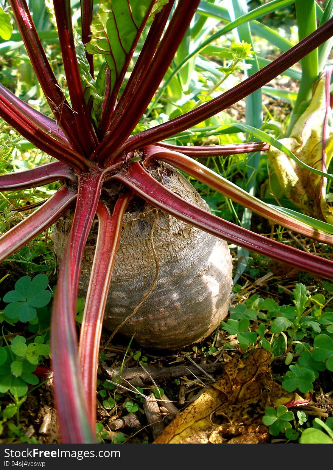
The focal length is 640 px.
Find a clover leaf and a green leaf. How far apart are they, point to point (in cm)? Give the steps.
Clover leaf: at (240, 331), depth ≈ 39.6 cm
Green leaf: at (300, 297), depth ≈ 39.5 cm
Gap across the image ≈ 4.3 cm
Depth gap = 39.6 - 39.5 = 0.1 cm
Distance = sqrt(gap across the image^2 + depth gap^2) = sqrt(4.3^2 + 0.1^2) = 4.3 cm
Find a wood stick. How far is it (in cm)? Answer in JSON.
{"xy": [156, 373], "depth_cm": 40.6}
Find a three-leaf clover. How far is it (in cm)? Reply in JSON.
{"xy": [27, 297], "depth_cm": 39.3}
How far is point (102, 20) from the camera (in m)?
0.338
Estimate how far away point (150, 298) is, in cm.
38.5
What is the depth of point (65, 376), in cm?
28.6
